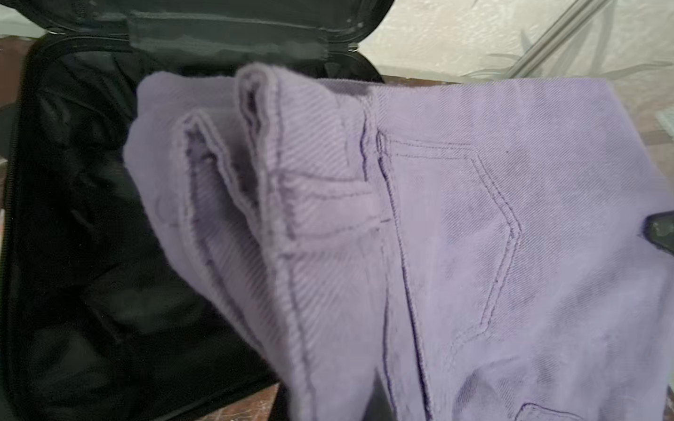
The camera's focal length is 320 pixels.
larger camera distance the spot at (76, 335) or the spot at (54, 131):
The spot at (54, 131).
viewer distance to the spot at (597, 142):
0.221 m.
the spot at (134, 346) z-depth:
0.275 m.
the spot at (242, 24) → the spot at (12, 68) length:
0.271 m.
